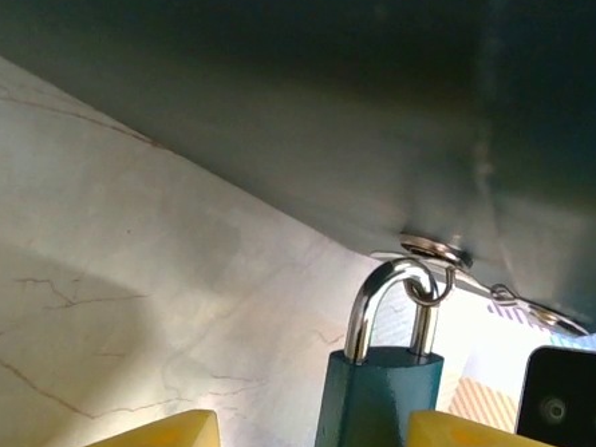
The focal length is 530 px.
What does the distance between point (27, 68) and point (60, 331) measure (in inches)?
1.58

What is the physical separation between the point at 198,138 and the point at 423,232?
0.04 m

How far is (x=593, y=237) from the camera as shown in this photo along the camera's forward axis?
0.209 ft

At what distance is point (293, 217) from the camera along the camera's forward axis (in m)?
0.13

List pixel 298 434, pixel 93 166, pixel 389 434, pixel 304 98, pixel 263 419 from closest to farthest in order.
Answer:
pixel 304 98 < pixel 93 166 < pixel 389 434 < pixel 263 419 < pixel 298 434

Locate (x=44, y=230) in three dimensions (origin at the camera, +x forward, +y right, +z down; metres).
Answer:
(0.075, -0.036, 0.001)

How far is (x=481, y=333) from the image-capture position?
65.7 cm

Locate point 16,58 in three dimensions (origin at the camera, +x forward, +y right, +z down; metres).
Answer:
(0.064, -0.034, -0.020)

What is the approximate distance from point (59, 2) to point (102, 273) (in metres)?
0.05

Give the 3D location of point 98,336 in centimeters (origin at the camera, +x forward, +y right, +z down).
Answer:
(9.0, -3.4, 1.9)

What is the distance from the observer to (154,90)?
0.06 m

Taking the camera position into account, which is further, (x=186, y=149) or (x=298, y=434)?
(x=298, y=434)

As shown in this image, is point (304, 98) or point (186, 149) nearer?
point (304, 98)

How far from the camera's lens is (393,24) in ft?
0.13

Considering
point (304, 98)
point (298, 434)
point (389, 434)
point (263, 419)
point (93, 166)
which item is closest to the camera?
point (304, 98)

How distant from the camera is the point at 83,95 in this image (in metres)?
0.07

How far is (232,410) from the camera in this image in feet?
0.46

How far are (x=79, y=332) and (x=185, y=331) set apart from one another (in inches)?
1.11

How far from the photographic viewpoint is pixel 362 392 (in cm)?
10.0

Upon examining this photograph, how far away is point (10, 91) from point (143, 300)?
0.147 ft

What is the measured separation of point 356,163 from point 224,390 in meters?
0.09

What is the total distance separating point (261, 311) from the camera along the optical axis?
0.453 ft

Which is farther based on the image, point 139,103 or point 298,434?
point 298,434
